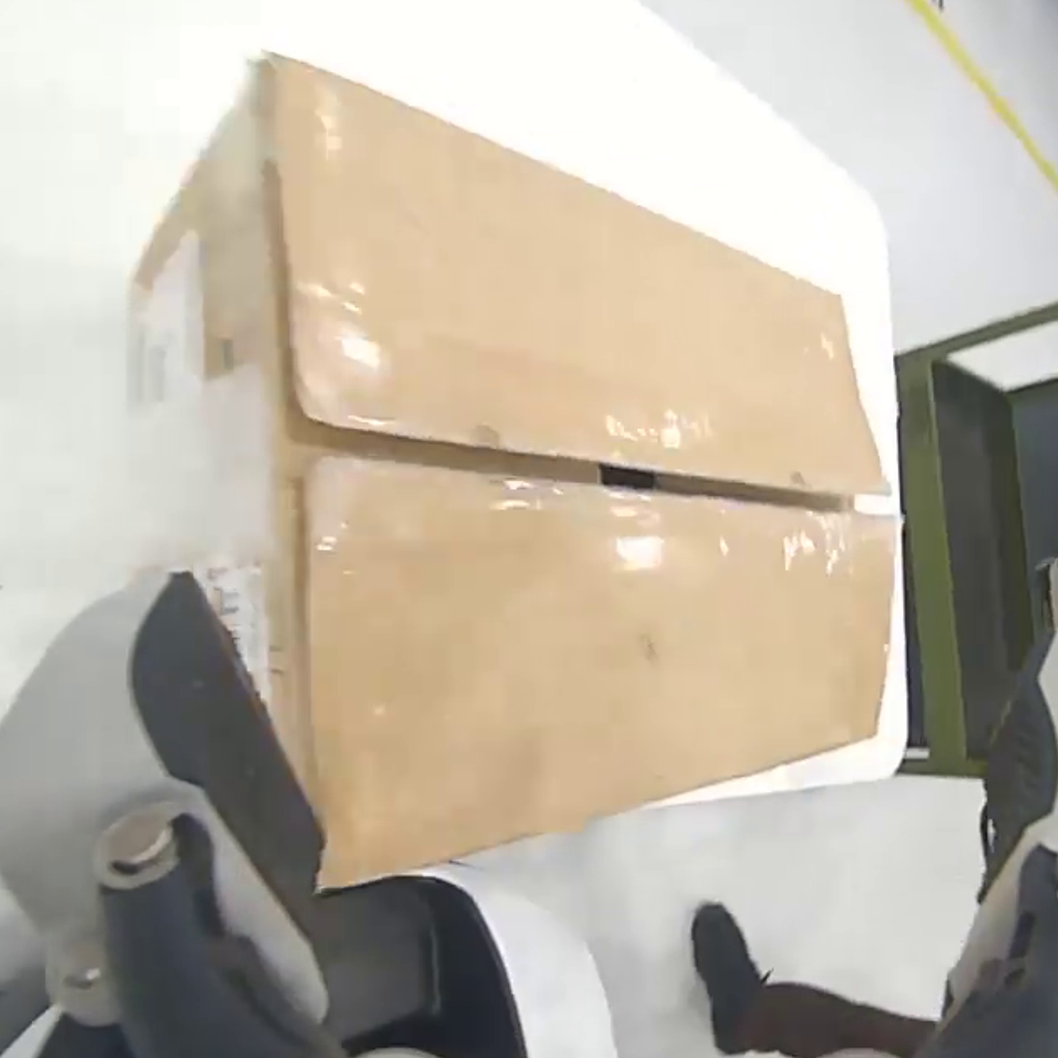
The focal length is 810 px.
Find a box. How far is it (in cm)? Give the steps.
Pixel: (571, 569)
Endpoints: (422, 112), (618, 810)
Span in the image = sqrt((618 - 422)^2 + (810 - 112)^2) = 725 px
Real span: about 24.4 cm
Distance from the camera = focal length * real span / span in the image = 810 * 24.4 / 725 = 27.3 cm
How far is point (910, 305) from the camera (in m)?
2.35
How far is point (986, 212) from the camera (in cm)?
288.6
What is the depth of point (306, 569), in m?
0.21
